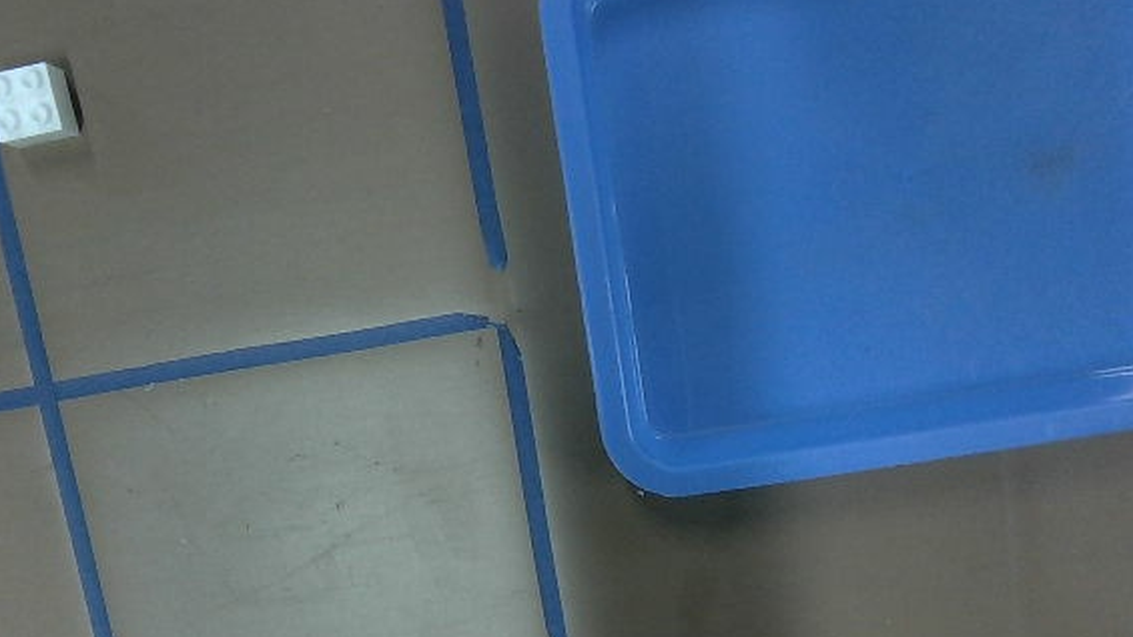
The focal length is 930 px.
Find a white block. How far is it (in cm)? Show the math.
Location: (29, 101)
Endpoints: (21, 66), (40, 143)
Size in pixels = sqrt((40 - 21)^2 + (143 - 66)^2) = 79 px
Real size ≈ 3.6 cm
Distance from the camera = focal length * real size / size in pixels = 930 * 3.6 / 79 = 42.4 cm
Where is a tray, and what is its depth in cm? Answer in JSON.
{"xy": [849, 141], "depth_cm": 45.0}
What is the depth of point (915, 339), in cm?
46.2
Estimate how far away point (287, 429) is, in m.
0.480
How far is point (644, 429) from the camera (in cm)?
46.3
